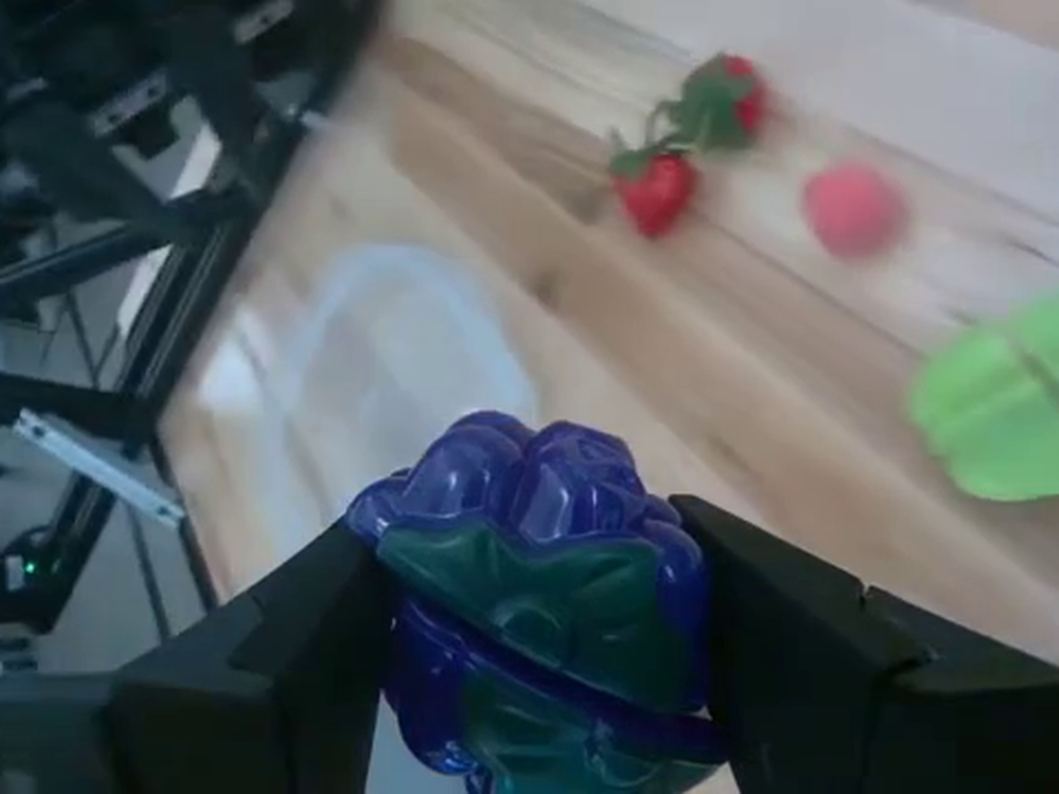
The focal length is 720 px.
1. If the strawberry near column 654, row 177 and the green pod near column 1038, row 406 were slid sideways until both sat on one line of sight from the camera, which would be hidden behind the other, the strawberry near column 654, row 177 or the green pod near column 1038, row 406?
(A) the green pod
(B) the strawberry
B
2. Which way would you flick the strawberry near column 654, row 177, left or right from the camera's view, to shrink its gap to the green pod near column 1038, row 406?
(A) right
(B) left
A
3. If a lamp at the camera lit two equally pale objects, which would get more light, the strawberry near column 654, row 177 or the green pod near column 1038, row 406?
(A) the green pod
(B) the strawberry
A
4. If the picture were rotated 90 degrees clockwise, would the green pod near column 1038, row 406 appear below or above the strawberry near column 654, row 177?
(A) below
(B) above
A
